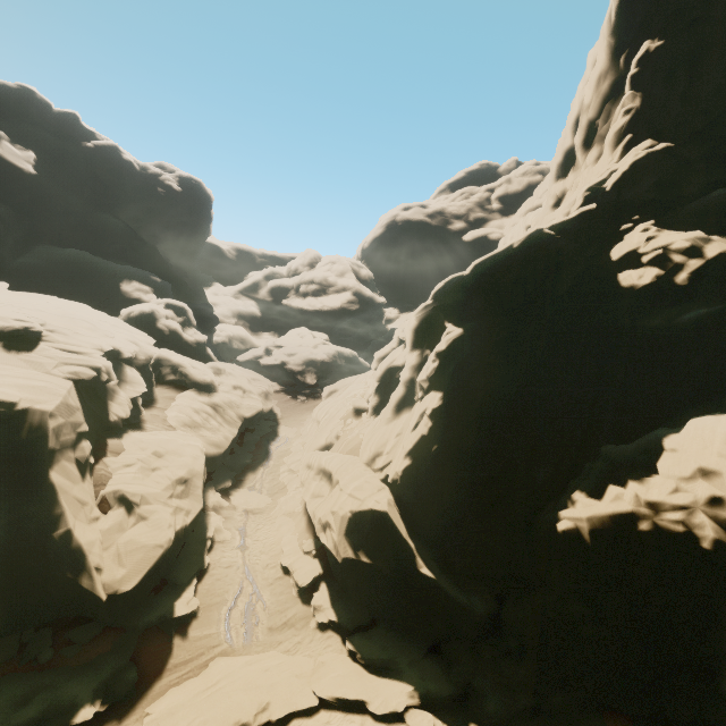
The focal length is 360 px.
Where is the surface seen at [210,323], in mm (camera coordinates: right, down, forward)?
(-24023, -6162, 57156)

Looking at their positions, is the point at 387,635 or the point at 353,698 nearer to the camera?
the point at 353,698

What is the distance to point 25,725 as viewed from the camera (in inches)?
438

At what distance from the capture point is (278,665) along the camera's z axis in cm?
1484

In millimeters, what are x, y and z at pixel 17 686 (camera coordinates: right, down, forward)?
(-11367, 10657, 11945)

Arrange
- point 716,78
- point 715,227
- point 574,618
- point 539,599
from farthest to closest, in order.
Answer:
point 716,78 > point 715,227 > point 539,599 > point 574,618

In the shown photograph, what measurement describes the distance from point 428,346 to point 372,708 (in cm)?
1584

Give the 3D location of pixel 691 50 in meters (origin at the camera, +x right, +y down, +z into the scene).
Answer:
(16.28, -15.50, 18.00)

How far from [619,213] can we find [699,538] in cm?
1553

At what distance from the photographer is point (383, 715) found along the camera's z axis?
43.1ft

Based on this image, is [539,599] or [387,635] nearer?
[539,599]

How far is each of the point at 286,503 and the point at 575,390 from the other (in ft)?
63.2

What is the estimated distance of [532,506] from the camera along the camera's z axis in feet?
46.7

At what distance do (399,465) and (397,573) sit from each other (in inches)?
186

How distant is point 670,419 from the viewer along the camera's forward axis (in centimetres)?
1401

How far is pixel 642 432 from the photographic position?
14.8 m

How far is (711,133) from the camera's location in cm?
1852

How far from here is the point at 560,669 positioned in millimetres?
13156

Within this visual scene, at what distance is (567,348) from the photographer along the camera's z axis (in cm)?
1647

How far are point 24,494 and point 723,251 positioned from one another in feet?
91.9

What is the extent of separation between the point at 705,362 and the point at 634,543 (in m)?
7.89

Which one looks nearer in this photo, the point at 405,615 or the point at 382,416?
the point at 405,615

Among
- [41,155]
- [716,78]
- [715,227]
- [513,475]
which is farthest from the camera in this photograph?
[41,155]
